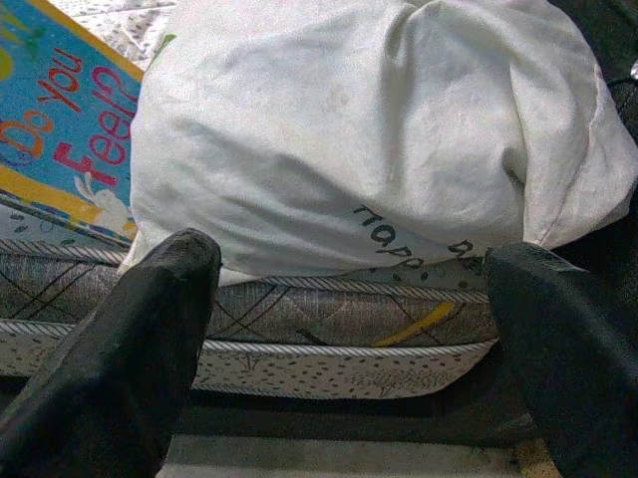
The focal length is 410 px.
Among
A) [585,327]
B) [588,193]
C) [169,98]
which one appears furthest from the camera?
[169,98]

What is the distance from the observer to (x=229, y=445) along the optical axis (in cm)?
60.0

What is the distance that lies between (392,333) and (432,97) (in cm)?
19.6

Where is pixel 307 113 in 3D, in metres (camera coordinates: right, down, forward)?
(-0.007, -0.069, 0.230)

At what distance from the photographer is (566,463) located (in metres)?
0.07

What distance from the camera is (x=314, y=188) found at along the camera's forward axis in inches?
9.32

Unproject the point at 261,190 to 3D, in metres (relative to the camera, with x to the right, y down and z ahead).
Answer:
(-0.035, -0.027, 0.244)

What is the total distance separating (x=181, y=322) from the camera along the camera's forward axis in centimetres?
7.5

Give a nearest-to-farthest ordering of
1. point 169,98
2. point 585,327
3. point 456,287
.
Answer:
point 585,327, point 169,98, point 456,287

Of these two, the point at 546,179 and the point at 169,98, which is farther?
the point at 169,98

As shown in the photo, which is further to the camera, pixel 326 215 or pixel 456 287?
pixel 456 287

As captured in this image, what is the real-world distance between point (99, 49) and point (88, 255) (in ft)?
0.61

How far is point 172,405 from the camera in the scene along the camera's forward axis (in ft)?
0.24

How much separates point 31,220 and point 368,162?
255mm

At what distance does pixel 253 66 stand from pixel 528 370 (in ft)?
0.71

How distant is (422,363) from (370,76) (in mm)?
270

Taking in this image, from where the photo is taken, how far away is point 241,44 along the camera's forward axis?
24.5 cm

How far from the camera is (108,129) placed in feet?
1.09

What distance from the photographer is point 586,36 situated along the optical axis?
310mm

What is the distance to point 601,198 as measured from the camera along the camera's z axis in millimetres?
215

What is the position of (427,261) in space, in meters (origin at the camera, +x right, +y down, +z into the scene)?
(0.074, 0.018, 0.280)

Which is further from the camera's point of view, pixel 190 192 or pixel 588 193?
pixel 190 192
